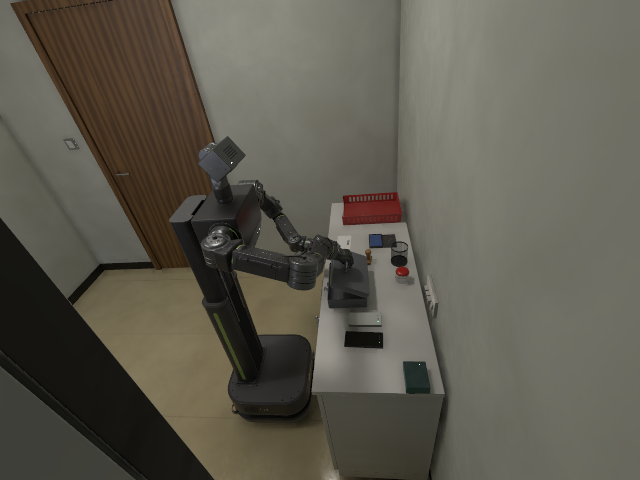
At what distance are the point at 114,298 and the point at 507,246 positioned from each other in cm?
318.8

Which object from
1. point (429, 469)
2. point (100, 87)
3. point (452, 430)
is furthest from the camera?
point (100, 87)

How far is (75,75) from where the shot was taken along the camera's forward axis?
7.078ft

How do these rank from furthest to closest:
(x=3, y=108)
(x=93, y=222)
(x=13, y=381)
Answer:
1. (x=93, y=222)
2. (x=3, y=108)
3. (x=13, y=381)

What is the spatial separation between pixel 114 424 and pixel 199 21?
2367 mm

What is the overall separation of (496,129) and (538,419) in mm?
492

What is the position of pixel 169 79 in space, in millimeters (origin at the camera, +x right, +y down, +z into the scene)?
(-969, -1034, 2123)

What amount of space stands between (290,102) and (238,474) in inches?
85.31

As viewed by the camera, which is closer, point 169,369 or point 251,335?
point 251,335

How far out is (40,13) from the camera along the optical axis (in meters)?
1.961

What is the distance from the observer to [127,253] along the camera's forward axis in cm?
310.6

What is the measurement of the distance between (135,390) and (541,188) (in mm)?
535

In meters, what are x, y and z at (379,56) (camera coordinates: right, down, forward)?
(0.355, -1.094, 1.965)

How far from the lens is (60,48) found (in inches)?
81.38

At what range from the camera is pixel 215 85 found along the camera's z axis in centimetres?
214.1

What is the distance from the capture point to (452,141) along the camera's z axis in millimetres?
912

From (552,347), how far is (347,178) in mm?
2092

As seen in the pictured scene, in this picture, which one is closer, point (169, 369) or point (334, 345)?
point (334, 345)

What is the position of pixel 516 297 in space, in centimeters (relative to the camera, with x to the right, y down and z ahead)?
(33.5, 9.8, 56.2)

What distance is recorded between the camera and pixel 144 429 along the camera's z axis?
102 millimetres

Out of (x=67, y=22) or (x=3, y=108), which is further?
(x=3, y=108)

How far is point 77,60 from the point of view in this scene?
2.101m

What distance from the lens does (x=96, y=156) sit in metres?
2.482
